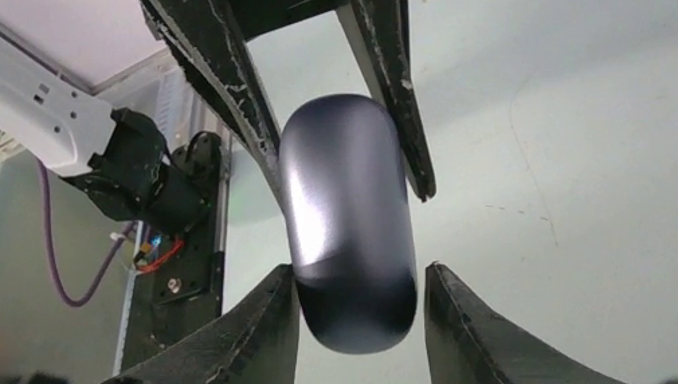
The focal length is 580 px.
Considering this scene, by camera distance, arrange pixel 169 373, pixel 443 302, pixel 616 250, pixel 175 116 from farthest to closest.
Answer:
1. pixel 175 116
2. pixel 616 250
3. pixel 443 302
4. pixel 169 373

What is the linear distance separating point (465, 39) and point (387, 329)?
47.2cm

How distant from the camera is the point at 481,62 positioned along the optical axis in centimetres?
53.1

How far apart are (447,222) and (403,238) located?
34.2cm

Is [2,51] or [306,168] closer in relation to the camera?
[306,168]

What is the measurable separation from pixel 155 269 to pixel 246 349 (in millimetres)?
555

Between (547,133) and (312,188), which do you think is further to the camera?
(547,133)

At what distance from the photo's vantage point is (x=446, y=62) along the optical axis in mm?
553

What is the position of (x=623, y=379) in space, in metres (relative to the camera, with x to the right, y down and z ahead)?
(0.177, 0.117, 0.347)

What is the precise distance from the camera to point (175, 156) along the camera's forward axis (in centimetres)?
68.3

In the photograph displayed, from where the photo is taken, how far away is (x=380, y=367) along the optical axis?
43.6cm

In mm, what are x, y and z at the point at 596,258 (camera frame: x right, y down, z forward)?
(179, 46, 391)

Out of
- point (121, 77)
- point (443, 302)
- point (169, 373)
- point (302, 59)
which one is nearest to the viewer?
point (169, 373)

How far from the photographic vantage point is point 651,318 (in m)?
0.36

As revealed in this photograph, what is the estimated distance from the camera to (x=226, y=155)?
0.66 meters

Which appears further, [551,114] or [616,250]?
[551,114]

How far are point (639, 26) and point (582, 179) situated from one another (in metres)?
0.15

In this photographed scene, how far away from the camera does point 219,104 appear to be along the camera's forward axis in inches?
7.41

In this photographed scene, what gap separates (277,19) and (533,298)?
29.1 centimetres

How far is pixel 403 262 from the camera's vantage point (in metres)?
0.13

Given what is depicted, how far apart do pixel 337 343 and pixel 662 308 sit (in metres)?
0.30

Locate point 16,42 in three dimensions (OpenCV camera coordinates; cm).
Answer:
(-45.5, -21.1, 83.9)

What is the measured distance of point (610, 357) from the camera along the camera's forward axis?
35.7 centimetres
